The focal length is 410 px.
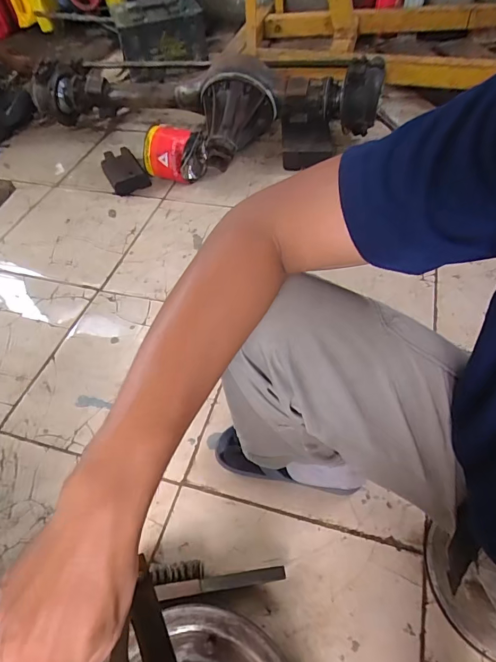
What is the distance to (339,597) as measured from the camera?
0.605 m

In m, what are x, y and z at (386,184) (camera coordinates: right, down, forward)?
(0.089, -0.094, 0.264)

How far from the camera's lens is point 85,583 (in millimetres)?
236

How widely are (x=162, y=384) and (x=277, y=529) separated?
507mm

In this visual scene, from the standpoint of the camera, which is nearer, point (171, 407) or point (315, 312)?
point (171, 407)

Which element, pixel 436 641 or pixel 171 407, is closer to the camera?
pixel 171 407

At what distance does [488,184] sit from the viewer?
0.234 metres

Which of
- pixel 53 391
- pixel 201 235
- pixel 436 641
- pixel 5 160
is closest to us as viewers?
pixel 436 641

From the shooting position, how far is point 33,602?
23.3 centimetres

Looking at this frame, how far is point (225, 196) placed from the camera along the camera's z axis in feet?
4.349

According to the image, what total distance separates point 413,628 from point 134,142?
1.722 m

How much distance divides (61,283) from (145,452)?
3.254ft

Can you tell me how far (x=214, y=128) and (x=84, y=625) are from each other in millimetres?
1429

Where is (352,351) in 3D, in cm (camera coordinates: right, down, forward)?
(8.7, 1.7, 34.3)

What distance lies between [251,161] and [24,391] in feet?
3.325

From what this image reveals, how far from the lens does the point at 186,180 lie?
4.400 ft

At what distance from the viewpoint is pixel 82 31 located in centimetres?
206.7

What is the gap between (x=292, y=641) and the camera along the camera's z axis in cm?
57.8

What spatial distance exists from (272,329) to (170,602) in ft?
1.601

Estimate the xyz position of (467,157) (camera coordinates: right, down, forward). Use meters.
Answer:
(0.125, -0.099, 0.235)

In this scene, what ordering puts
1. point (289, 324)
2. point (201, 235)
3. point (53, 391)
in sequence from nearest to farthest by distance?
point (289, 324) → point (53, 391) → point (201, 235)

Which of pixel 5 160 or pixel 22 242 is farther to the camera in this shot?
pixel 5 160

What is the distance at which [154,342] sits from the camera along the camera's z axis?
0.927 ft
